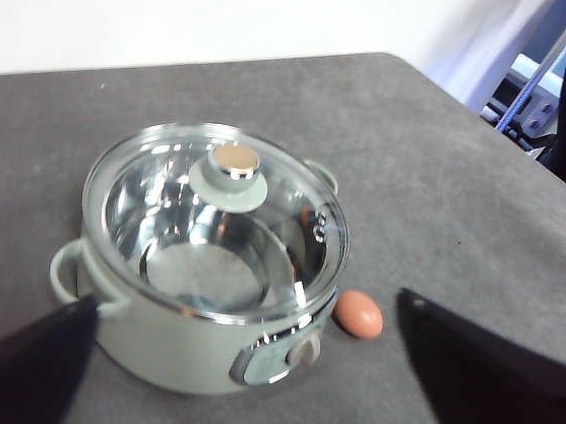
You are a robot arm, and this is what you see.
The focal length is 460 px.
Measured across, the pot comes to 23 centimetres.
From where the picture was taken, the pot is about 52 centimetres away.
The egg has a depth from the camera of 50 centimetres.
